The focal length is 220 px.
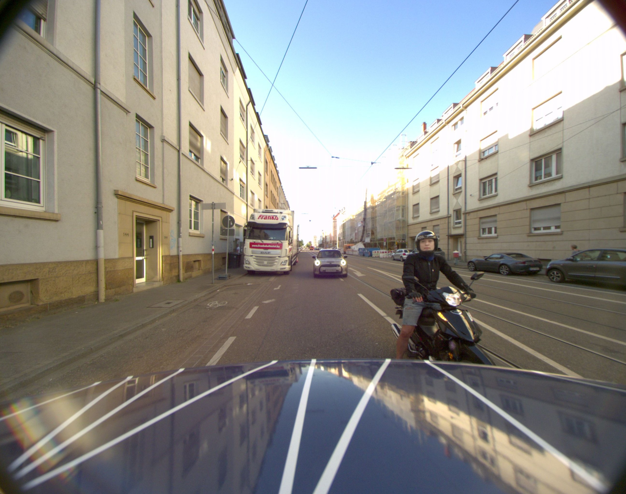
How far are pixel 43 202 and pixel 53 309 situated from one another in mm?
2238

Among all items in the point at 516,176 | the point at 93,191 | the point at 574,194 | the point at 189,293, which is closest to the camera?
the point at 93,191

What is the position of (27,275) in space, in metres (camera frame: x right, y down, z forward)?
(-5.42, 0.50, 4.15)

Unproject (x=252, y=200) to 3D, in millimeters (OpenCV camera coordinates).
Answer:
(-6448, -5116, 22854)

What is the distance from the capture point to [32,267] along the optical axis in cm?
426

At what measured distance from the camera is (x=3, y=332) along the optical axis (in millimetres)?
3811

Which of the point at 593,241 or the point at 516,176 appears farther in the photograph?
the point at 516,176

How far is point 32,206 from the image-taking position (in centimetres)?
446

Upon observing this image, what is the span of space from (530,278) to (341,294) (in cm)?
1113

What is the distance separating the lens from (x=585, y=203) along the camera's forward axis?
38.0 ft

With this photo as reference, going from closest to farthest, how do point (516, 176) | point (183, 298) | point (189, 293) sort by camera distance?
1. point (183, 298)
2. point (189, 293)
3. point (516, 176)

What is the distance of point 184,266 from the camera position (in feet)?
31.5

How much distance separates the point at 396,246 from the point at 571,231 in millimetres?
21036

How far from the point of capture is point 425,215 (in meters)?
26.8

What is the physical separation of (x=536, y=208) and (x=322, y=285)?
15.1 metres

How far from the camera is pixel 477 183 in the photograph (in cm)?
1876

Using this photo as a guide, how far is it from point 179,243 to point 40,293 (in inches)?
189

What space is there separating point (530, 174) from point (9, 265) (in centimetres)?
2273

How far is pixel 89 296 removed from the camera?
535 cm

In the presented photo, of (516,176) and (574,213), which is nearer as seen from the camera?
(574,213)

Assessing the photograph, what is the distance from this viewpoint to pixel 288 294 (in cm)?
776

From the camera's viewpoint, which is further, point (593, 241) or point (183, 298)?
point (593, 241)

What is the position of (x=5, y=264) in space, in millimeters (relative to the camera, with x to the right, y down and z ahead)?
(-5452, 260, 3877)
